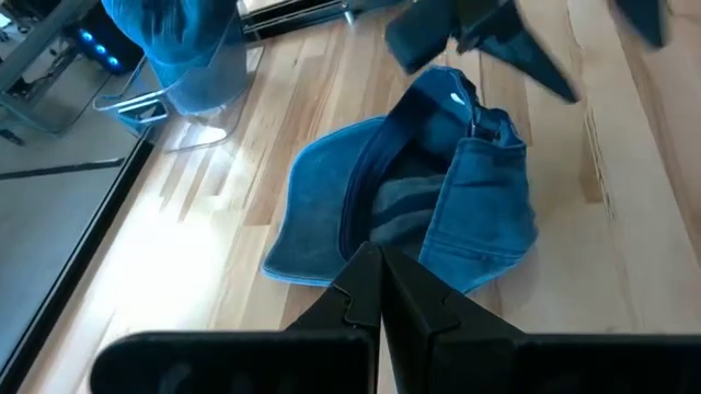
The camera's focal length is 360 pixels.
Tell me how far it is between the surface at (559,245) and the surface at (631,228). Reply in plain English.
The vector from the surface at (559,245) to the surface at (631,228) has a length of 0.052 meters.
Please tell me the depth of the surface at (263,171) as seen from the camera. Reply in plain English.
From the lens, the surface at (263,171) is about 0.452 meters away.
How much further from the lens than the surface at (267,309) is the surface at (43,41)? Reply in plain English.
The range offset of the surface at (43,41) beyond the surface at (267,309) is 2.548 meters.
how far away is the surface at (559,245) from the camera in this shot
Reply in plain English.
The surface at (559,245) has a depth from the camera of 0.280 meters.
